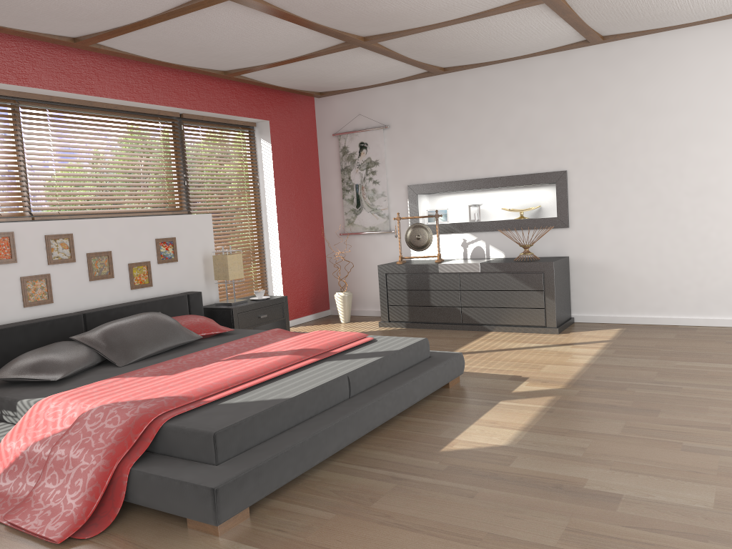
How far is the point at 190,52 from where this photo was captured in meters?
4.51

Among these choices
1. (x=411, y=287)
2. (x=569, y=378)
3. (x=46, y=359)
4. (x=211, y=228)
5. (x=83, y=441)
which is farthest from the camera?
(x=411, y=287)

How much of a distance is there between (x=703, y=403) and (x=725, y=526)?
1364mm

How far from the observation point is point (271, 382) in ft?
10.2

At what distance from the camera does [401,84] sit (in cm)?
641

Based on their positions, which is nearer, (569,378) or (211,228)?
(569,378)

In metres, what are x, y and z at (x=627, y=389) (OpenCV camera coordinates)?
(1.49, 0.66, 3.62)

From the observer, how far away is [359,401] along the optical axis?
311 centimetres

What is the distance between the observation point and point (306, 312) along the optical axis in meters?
6.82

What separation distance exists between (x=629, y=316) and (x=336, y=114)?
11.8 ft

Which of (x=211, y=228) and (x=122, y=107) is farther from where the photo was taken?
(x=211, y=228)

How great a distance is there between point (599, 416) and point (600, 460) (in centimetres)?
58

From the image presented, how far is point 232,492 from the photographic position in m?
2.26

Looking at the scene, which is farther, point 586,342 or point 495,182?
point 495,182

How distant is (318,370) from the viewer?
3.28m

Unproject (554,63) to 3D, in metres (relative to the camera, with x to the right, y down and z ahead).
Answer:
(1.67, -1.87, 5.61)

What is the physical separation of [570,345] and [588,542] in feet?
9.66

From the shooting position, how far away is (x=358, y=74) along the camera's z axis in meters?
5.56

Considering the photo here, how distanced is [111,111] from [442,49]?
8.70 feet

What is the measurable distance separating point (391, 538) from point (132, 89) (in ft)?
13.5

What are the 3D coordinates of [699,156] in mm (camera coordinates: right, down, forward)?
(2683, -952, 5099)

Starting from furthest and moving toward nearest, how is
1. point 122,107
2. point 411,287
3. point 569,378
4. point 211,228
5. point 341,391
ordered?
point 411,287 → point 211,228 → point 122,107 → point 569,378 → point 341,391

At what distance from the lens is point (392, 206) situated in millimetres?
6628
